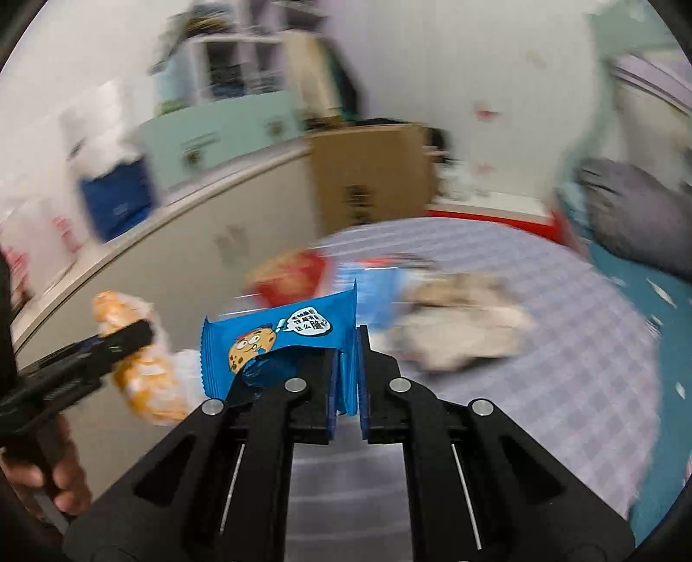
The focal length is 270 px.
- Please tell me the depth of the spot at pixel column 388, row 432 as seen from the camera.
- 61 millimeters
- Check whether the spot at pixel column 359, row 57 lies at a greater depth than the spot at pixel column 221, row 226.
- yes
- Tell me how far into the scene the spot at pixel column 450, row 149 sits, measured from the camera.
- 1435 millimeters
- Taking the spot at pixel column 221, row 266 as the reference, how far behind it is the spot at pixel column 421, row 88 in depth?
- 461 millimeters
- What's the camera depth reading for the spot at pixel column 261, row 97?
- 907 millimeters
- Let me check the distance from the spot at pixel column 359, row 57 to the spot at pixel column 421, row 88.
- 423 millimeters
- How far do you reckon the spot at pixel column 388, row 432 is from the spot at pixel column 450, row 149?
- 1692 millimeters
